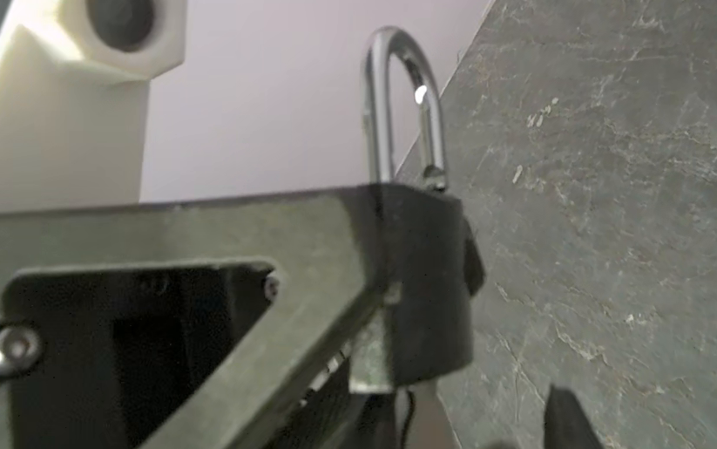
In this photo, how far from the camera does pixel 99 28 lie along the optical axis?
0.152m

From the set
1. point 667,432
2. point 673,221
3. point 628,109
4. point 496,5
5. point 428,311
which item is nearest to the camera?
point 428,311

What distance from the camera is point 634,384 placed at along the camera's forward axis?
1.197 feet

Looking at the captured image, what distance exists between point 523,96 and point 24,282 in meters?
0.473

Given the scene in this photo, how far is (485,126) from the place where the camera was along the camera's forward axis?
55.2 centimetres

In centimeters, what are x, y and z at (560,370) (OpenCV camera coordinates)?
(14.1, 9.2, 41.2)

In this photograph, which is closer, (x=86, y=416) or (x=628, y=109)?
(x=86, y=416)

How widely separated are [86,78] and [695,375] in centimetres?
33.7

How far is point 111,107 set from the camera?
0.169 meters

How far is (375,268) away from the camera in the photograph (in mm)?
88

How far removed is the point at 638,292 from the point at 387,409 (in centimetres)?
33.5

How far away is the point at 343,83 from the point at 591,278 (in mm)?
350

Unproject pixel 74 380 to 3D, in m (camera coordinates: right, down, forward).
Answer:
(-0.046, 0.022, 0.117)

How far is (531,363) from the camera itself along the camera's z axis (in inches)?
17.07

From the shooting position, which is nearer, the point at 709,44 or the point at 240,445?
the point at 240,445

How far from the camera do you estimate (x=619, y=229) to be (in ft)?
1.317

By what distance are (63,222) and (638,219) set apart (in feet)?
1.214

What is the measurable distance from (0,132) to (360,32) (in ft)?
1.689

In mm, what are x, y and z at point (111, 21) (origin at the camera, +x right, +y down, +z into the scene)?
(-61, -49, 156)

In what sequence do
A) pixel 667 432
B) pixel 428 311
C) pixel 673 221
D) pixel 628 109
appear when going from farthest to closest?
1. pixel 628 109
2. pixel 673 221
3. pixel 667 432
4. pixel 428 311

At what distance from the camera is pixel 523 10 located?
22.05 inches

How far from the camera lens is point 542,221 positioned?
46.3 centimetres

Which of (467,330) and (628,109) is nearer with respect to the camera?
(467,330)
